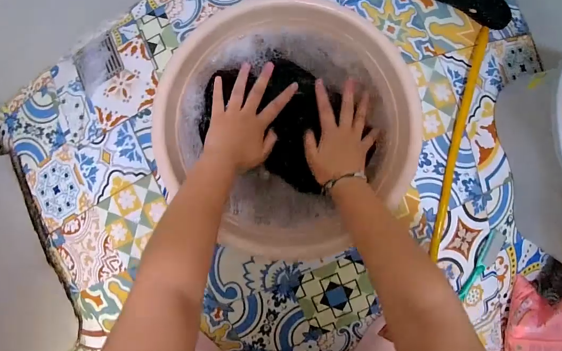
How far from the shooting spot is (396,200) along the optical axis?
47.6cm

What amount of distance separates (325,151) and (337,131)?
0.117ft

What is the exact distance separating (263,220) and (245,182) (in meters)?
0.07

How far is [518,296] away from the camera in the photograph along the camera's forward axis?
60.5cm

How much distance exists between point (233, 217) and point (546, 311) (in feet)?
2.49

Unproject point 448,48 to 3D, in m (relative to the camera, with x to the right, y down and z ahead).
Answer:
(0.342, -0.276, 0.581)

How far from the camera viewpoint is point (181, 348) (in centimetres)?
23.2

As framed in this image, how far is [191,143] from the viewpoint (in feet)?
1.65

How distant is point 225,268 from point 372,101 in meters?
0.41

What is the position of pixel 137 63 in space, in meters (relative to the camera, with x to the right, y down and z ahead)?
(-0.277, -0.232, 0.581)

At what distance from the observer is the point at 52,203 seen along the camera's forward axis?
1.970 feet

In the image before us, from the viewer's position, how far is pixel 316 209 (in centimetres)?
52.3

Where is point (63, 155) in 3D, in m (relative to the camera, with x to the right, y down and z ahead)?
(-0.462, -0.061, 0.593)

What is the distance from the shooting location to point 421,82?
0.59 m

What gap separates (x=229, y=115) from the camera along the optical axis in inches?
18.43

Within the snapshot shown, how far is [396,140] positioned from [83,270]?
2.260ft

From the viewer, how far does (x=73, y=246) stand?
0.61 metres
